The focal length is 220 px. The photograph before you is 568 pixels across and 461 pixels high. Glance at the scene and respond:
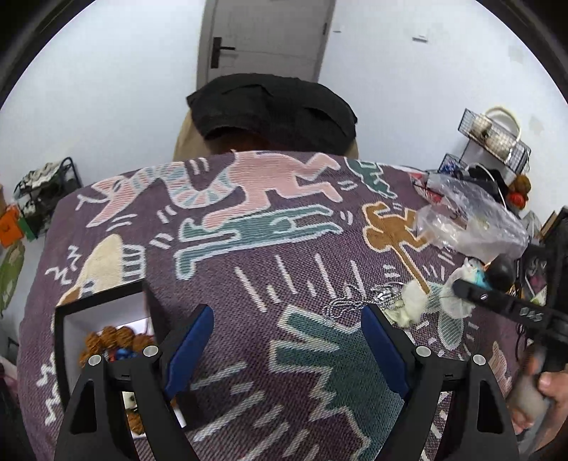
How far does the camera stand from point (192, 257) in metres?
0.234

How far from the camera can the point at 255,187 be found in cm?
34.1

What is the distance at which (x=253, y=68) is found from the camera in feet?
3.604

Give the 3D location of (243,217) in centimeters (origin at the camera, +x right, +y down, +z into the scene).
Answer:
(-5.8, -3.9, 29.1)

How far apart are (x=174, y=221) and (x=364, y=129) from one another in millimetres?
1197

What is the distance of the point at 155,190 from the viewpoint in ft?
0.980

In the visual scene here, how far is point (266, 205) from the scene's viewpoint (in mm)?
315

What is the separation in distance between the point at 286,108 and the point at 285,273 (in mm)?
475

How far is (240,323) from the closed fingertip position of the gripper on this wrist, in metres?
0.084

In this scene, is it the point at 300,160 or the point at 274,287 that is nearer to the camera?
the point at 274,287

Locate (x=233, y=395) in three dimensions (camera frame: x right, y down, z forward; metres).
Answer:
(-0.043, 0.123, 0.146)

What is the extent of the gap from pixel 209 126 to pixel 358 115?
102.8 centimetres

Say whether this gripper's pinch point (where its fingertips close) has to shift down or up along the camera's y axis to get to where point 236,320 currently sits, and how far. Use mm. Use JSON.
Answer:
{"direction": "down", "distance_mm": 35}

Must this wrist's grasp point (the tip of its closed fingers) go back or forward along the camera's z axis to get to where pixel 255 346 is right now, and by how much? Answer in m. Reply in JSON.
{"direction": "forward", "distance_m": 0.049}

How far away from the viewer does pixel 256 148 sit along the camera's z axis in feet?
1.793

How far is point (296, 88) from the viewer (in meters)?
0.497

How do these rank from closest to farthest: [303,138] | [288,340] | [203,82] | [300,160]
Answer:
[288,340] < [300,160] < [303,138] < [203,82]

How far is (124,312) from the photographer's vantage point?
148mm

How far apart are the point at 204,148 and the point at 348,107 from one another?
446mm

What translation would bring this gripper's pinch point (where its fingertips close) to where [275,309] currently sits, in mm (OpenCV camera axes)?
(-10, 27, 78)

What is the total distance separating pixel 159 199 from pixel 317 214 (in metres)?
0.244

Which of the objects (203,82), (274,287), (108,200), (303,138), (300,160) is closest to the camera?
(274,287)

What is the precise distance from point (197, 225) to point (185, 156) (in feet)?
1.013

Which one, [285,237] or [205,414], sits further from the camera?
[285,237]

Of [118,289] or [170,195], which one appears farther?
[170,195]

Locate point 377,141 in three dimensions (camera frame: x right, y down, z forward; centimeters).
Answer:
(49.8, -57.4, 101.6)

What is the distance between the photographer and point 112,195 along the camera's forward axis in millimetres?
268
